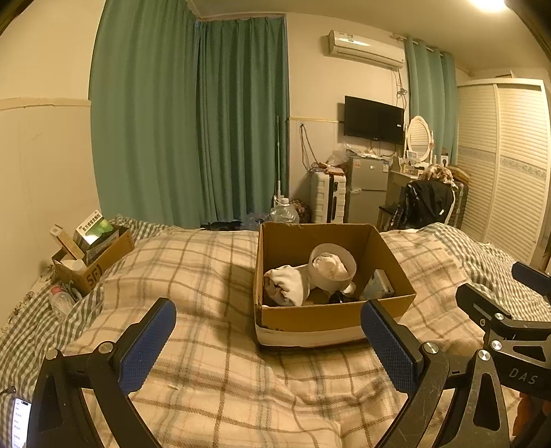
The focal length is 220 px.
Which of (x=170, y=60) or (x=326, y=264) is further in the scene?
(x=170, y=60)

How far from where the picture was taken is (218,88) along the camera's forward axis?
1.97 m

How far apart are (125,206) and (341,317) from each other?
107.9cm

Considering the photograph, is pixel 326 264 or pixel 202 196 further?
pixel 202 196

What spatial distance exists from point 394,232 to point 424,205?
922 millimetres

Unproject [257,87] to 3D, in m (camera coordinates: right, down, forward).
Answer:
(-0.175, -1.410, 1.993)

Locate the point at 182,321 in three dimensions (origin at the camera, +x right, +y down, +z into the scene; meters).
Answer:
(-0.124, 0.129, 0.260)

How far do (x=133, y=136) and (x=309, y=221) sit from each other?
5.478 ft

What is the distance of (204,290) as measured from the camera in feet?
1.02

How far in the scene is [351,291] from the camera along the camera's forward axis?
35.8 cm

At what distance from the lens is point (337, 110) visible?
204.2 centimetres

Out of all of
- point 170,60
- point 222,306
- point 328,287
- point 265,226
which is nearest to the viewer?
point 222,306

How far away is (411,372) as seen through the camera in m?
0.05

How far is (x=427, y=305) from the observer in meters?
0.30

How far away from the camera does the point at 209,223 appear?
2.35 m

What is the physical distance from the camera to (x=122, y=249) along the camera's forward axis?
460mm

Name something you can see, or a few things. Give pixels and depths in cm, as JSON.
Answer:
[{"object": "small cardboard box", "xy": [95, 264], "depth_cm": 37.1}]

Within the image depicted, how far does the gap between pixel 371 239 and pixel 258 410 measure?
34.3cm
